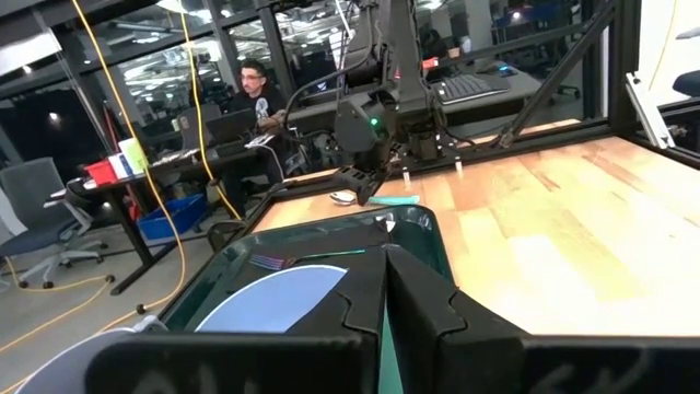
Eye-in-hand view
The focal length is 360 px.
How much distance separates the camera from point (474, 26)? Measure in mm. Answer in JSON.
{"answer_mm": 3454}

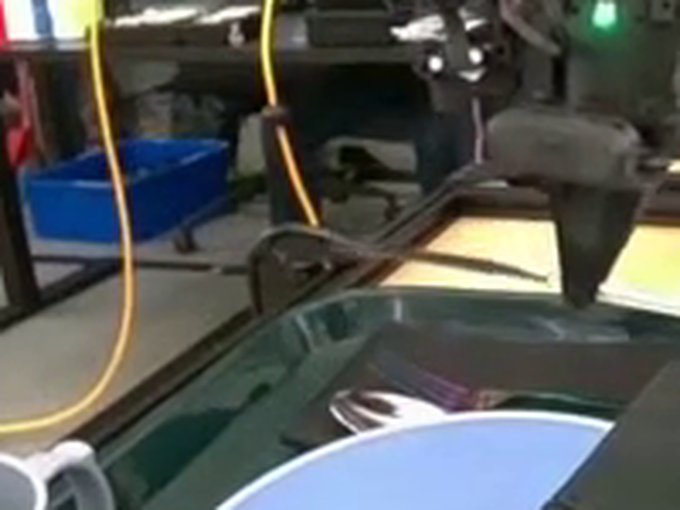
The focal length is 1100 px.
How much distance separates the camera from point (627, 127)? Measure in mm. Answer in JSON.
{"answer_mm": 420}

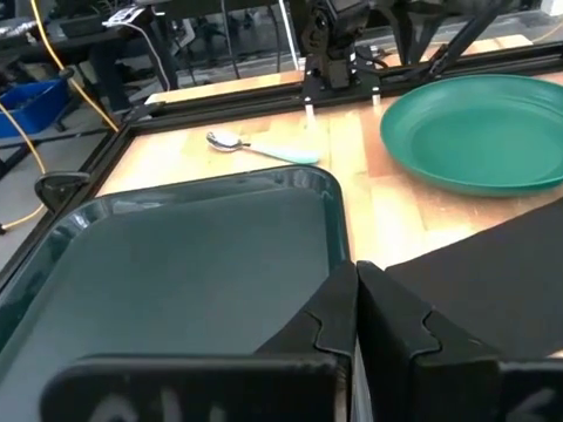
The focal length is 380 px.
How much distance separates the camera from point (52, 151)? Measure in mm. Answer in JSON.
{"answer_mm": 2771}

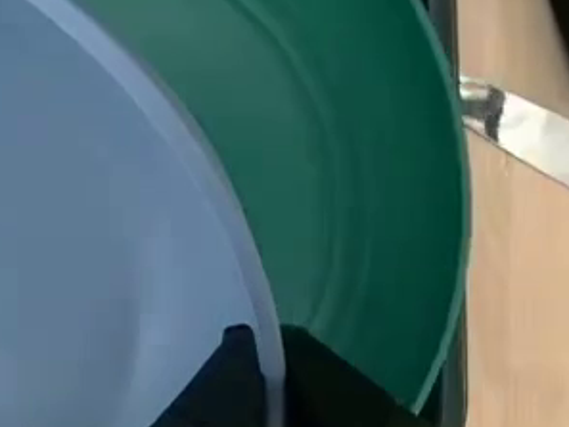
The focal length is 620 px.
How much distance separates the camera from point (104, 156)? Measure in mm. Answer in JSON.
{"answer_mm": 107}

